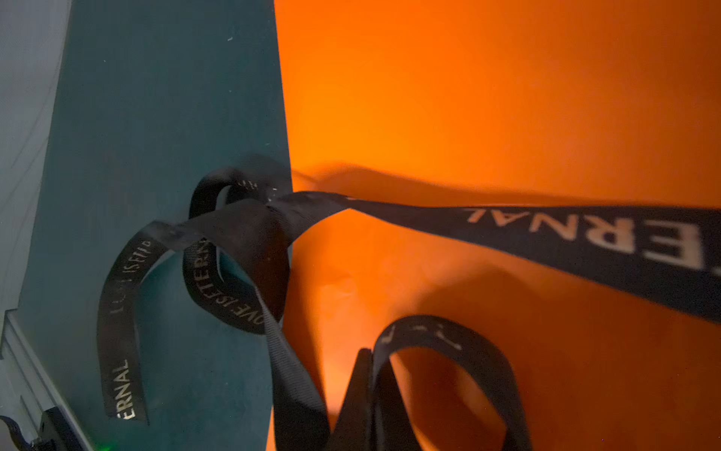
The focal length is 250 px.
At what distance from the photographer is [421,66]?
0.362 ft

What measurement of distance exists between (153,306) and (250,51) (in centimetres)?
22.1

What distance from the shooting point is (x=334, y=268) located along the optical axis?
5.03 inches

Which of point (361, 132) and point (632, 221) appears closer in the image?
point (632, 221)

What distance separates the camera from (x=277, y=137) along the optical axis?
17.2 centimetres

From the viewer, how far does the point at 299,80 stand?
5.25 inches

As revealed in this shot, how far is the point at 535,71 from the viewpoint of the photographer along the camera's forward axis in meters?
0.097

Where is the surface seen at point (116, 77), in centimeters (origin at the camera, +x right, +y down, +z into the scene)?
(-28.2, -15.1, 28.8)

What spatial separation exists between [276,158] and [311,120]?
0.051 meters

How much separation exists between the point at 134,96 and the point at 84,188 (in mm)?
141

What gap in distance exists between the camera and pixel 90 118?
0.316 m

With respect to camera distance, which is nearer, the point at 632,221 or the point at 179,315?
the point at 632,221

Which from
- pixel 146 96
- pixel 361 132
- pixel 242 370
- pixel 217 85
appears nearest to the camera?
pixel 361 132

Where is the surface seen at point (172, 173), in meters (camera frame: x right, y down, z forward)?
(-0.172, -0.038, 0.227)

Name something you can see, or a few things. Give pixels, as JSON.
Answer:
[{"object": "ribbon", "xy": [249, 234]}]

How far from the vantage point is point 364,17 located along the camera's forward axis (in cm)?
11.8

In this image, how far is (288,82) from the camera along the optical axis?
0.449 ft

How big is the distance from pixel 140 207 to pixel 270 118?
0.180 m
